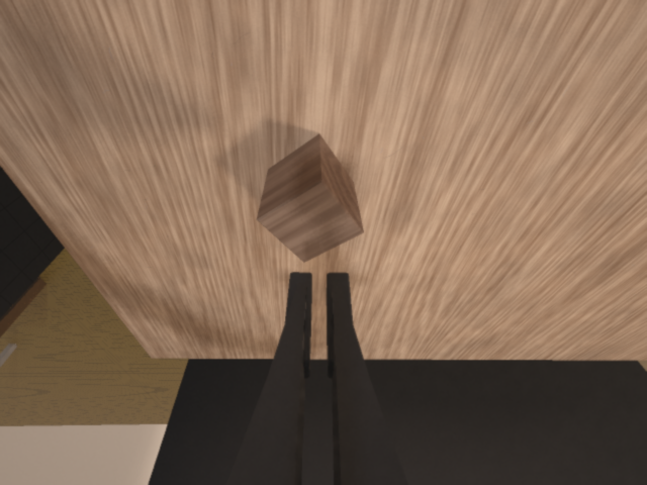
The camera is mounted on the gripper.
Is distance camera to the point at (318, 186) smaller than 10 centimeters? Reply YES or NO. NO
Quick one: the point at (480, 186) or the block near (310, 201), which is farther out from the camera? The point at (480, 186), it's more distant.
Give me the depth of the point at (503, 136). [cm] Around 20.4 centimeters.
